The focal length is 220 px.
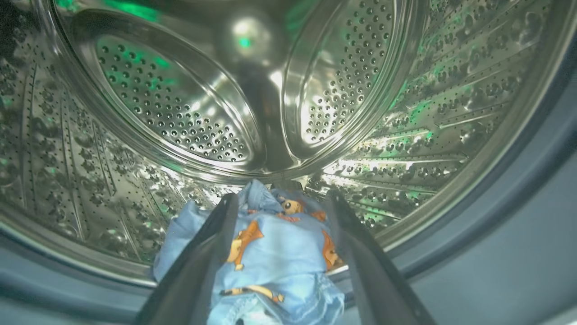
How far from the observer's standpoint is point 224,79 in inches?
11.81

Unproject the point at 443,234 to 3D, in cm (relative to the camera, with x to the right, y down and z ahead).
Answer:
(10.7, 5.3, 14.9)

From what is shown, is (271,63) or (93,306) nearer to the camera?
(93,306)

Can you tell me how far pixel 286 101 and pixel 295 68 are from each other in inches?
1.88

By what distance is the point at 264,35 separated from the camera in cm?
28.0

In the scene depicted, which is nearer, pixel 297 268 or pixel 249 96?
pixel 297 268

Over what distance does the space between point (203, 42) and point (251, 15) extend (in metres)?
0.067

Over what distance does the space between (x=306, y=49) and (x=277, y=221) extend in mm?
232

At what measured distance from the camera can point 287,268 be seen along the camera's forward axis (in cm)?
15.4

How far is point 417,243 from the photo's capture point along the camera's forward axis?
0.160 metres

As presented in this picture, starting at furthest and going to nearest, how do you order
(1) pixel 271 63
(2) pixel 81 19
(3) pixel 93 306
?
(1) pixel 271 63 > (2) pixel 81 19 > (3) pixel 93 306

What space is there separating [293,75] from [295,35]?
5.0 centimetres

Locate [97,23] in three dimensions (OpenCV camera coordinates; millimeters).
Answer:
(-198, -140, 215)

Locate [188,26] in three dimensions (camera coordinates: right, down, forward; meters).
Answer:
(-0.117, -0.156, 0.254)

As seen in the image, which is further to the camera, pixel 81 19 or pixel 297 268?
pixel 81 19

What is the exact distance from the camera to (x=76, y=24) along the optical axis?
0.204 m

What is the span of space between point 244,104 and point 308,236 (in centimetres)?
21.6

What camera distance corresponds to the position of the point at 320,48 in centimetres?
29.4

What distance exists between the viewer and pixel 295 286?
0.484 feet

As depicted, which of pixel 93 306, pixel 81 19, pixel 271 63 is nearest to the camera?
pixel 93 306

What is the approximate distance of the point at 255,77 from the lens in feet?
0.998

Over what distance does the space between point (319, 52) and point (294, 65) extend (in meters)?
0.037

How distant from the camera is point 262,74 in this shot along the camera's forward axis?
30.3cm
